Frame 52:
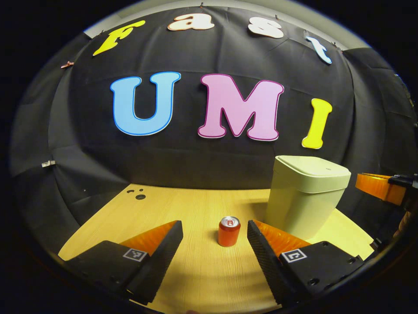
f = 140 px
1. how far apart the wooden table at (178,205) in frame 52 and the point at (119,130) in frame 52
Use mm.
471 millimeters.
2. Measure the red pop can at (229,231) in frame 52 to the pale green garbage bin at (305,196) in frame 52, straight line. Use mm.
217 millimeters.
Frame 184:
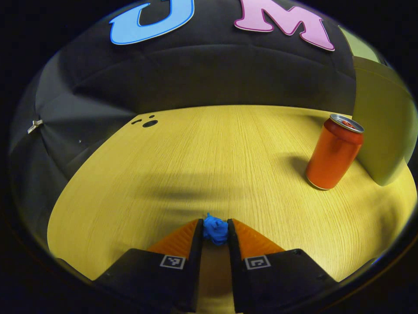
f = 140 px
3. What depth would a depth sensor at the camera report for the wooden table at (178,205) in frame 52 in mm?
568 millimeters.
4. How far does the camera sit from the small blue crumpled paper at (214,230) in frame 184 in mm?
117 millimeters.
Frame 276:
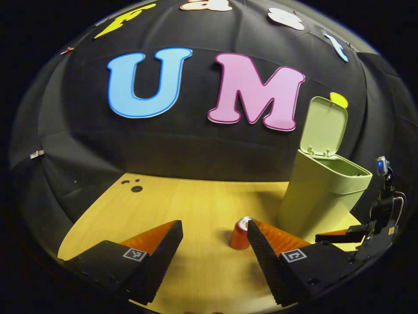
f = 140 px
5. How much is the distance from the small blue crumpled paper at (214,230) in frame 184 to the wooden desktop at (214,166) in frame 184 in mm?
118 millimeters.
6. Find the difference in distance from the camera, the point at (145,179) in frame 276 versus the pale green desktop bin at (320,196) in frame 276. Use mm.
395 millimeters.
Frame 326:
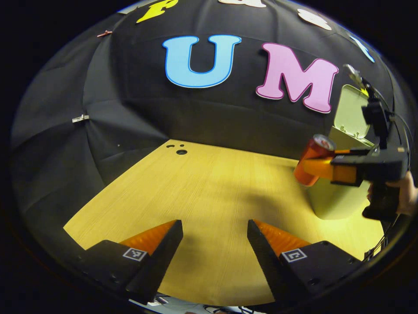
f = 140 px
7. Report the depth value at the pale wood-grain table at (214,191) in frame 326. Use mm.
420 millimeters.
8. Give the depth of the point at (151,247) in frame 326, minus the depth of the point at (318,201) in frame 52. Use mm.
-153 millimeters.
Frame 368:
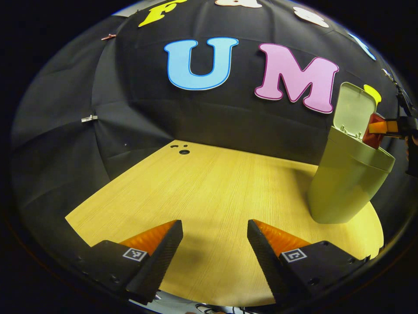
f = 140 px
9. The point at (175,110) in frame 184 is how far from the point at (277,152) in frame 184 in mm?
385 millimeters.
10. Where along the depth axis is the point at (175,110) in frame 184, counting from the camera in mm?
465 millimeters.
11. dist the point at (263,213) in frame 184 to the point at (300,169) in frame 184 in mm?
112 millimeters.
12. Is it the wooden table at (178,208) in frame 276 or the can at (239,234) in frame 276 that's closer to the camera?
The can.
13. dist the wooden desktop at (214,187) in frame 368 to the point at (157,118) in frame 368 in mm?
503 millimeters.
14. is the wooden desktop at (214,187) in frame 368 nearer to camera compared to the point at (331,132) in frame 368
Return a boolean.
False
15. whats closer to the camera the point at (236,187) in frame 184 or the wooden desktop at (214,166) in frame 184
The point at (236,187) in frame 184.
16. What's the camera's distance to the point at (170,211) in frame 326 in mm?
326 millimeters.
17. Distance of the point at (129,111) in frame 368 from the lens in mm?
635 millimeters.
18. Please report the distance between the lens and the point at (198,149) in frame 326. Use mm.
689 millimeters.
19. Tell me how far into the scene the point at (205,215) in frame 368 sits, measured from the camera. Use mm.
340 millimeters.
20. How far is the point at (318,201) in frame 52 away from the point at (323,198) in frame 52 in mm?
14 millimeters.
